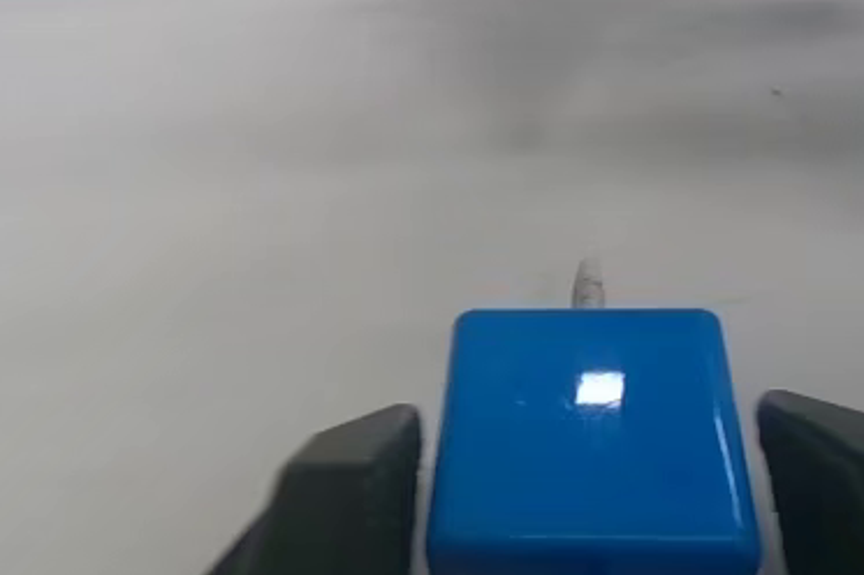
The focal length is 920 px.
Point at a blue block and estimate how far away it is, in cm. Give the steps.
Pixel: (589, 485)
Edges: (434, 498), (751, 498)
Apparent size = 751 − 434 = 317 px
Physical size ≈ 2.8 cm
Distance from the camera = focal length × physical size / apparent size = 920 × 2.8 / 317 = 8.1 cm
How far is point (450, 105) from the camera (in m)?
0.171
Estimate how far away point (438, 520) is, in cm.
8.2
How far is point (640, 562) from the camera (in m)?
0.079
